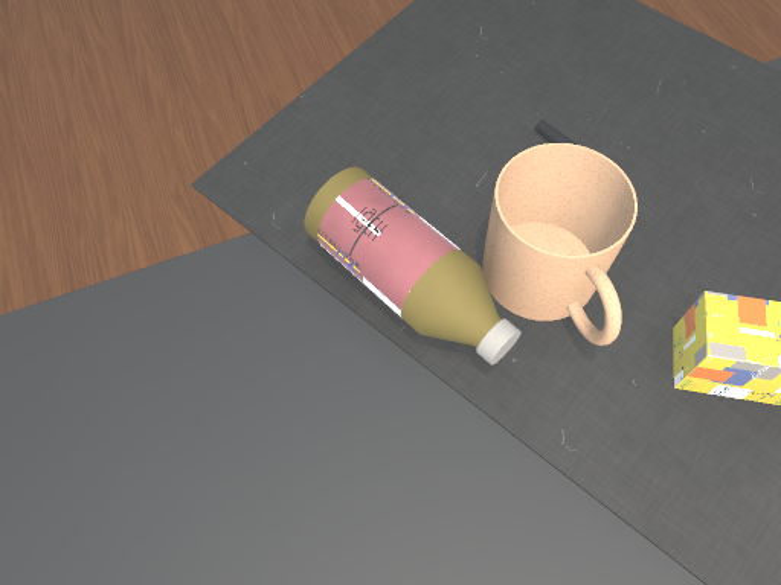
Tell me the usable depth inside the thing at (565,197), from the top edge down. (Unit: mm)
90 mm
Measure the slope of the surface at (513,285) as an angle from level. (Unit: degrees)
88 degrees
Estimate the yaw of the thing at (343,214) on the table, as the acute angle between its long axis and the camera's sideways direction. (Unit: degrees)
45 degrees
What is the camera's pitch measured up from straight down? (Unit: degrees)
28 degrees
